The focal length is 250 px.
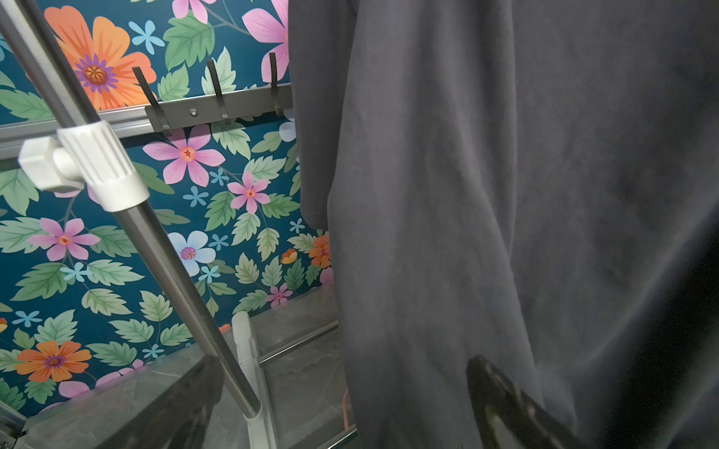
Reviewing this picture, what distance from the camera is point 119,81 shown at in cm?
32.1

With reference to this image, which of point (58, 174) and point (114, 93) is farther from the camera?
point (114, 93)

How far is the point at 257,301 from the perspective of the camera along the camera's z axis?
554 mm

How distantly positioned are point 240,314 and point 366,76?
490mm

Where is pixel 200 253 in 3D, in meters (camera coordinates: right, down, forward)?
(-0.268, 0.048, 0.460)

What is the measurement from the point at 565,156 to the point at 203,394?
20.1 cm

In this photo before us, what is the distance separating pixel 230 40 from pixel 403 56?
0.34m

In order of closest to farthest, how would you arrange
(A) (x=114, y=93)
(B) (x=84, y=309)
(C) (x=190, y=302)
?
(C) (x=190, y=302) → (A) (x=114, y=93) → (B) (x=84, y=309)

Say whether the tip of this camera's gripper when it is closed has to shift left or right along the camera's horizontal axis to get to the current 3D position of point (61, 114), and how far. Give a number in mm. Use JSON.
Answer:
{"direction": "left", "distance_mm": 164}

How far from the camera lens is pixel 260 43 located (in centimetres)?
36.8

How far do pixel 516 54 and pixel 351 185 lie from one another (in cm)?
10.6

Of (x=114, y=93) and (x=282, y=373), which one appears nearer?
(x=114, y=93)

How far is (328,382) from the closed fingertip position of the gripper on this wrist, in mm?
385

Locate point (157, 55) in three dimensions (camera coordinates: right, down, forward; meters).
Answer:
(-0.247, -0.209, 0.327)

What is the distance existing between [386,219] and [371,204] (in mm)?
14

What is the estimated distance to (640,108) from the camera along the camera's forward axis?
0.13 meters

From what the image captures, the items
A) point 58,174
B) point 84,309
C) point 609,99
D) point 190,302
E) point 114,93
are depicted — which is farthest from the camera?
point 84,309

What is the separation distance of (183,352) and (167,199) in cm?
28.6

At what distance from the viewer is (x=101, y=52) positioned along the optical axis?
0.999 feet

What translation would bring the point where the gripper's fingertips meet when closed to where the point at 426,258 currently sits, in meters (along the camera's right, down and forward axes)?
(0.050, -0.031, 0.063)

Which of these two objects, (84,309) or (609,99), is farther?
(84,309)

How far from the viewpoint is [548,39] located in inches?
4.97

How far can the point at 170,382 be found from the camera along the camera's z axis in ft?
1.45

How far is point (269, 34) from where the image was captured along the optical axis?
0.37m

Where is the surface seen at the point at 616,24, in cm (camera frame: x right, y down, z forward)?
(12.8, -9.0, 11.9)

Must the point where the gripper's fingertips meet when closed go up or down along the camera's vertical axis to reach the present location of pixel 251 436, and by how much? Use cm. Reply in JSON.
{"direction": "down", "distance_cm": 21.2}

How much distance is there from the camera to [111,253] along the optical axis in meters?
0.40
